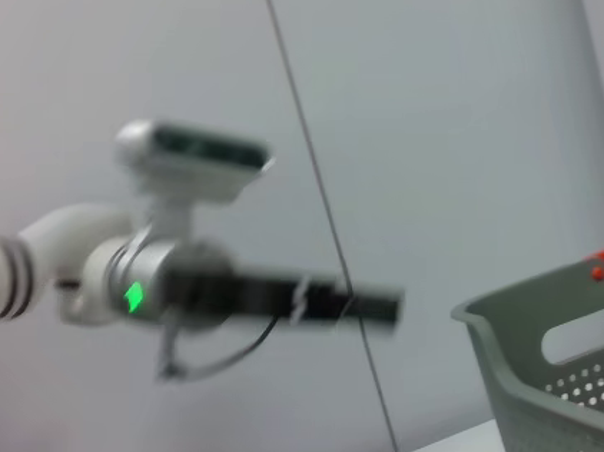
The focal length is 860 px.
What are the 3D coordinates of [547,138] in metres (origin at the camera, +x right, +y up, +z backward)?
(0.276, 0.099, -0.960)

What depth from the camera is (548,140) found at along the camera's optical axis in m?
0.960

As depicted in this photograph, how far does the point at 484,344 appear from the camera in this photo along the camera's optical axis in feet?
1.632

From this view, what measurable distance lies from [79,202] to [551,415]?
568 mm

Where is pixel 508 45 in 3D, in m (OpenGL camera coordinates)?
(0.228, 0.200, -0.947)

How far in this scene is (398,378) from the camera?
94.0 centimetres

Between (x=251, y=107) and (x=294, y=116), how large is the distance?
45 mm

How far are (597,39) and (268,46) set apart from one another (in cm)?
34.6

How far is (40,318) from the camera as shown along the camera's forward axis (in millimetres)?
868

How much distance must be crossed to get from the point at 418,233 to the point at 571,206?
18.5 cm

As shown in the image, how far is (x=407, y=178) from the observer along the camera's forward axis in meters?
0.934

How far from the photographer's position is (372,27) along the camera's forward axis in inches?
36.26

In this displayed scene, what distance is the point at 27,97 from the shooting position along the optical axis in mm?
863

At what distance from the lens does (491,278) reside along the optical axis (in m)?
0.956

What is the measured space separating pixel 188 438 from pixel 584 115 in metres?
0.559

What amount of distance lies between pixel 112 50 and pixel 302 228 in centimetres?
25.8

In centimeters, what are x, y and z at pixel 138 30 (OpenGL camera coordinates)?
(-16.1, 19.3, -87.9)

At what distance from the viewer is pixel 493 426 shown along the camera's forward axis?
2.971 feet
